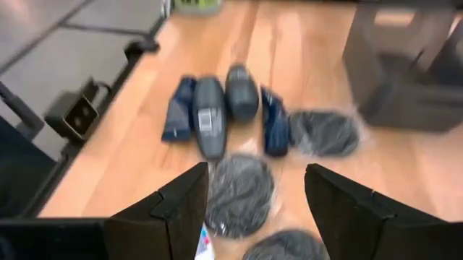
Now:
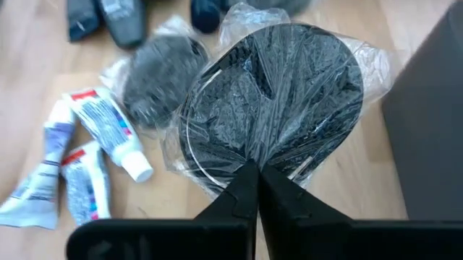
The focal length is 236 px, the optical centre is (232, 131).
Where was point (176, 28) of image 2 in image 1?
[249, 151]
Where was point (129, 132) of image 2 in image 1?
[208, 242]
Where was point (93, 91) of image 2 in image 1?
hidden
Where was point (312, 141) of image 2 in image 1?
out of view
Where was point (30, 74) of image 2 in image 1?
[126, 163]
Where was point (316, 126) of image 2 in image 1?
out of view
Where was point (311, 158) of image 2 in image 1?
out of view
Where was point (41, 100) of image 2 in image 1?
[131, 189]
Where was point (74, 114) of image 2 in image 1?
hidden
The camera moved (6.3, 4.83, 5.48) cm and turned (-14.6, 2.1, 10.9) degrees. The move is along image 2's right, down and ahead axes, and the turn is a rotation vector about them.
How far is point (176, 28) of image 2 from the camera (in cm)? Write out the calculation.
Match in image 1: (249, 151)
Lens distortion: small
Without the rotation = (249, 151) rotated by (14.6, -2.1, -10.9) degrees = (238, 88)
Disparity in x = 238 - 176 = 62 px
Pixels from centre = 238 - 232 = 6 px
Depth = (focal length · move right - pixels from centre · move ahead) / disparity = (236 · 6.3 - 6 · 5.48) / 62 = (1486.8 - 32.88) / 62 = 1453.92 / 62 = 23.5 cm
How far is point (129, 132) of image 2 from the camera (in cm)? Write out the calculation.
Match in image 1: (208, 242)
Lens distortion: small
Without the rotation = (208, 242) rotated by (14.6, -2.1, -10.9) degrees = (216, 179)
Disparity in x = 216 - 129 = 87 px
Pixels from centre = 216 - 232 = -16 px
Depth = (focal length · move right - pixels from centre · move ahead) / disparity = (236 · 6.3 - (-16) · 5.48) / 87 = (1486.8 - (-87.68)) / 87 = 1574.48 / 87 = 18.1 cm
